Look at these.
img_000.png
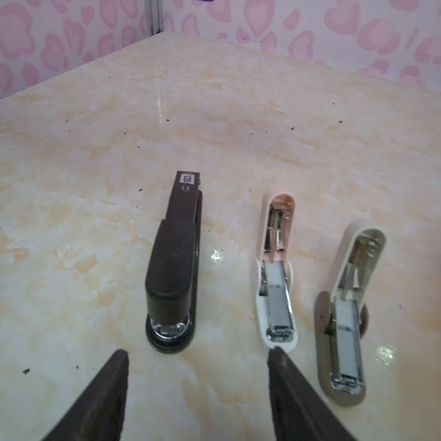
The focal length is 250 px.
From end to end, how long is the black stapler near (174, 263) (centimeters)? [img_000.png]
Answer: I'd put the black stapler near (174, 263) at 14.6 cm.
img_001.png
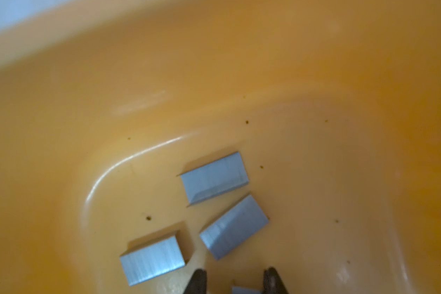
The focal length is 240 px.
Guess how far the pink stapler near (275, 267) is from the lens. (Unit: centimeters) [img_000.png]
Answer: It's roughly 19.8 cm from the lens.
